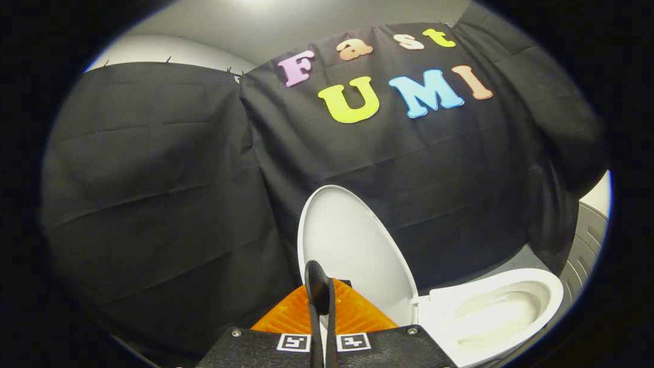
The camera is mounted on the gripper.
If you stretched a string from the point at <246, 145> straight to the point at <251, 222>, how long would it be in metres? 0.505 metres
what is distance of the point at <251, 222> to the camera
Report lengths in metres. 0.918 metres
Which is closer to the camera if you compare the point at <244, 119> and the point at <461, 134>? the point at <461, 134>
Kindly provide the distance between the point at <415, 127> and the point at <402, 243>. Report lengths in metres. 0.687 metres
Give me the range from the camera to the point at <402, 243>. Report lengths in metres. 0.931 metres
